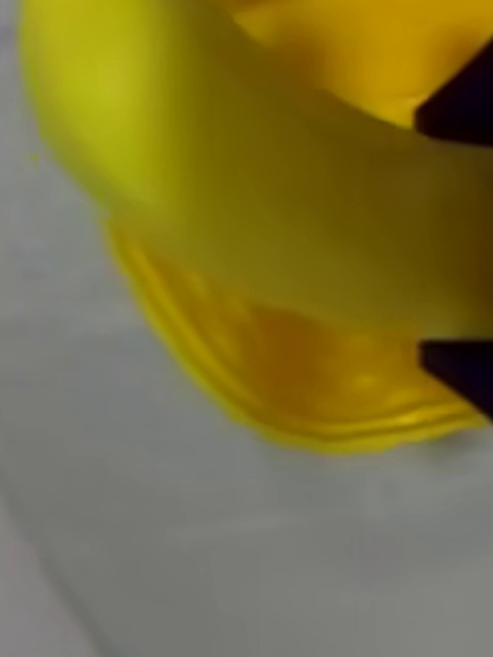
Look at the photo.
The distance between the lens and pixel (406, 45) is 12 inches.
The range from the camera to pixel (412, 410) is 11 inches.
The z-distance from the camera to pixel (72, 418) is 17 inches.
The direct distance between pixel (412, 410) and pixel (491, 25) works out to 6 inches.
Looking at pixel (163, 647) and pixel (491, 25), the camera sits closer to pixel (491, 25).
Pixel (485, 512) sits 16 inches from the camera.
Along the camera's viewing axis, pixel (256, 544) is 17 inches out.
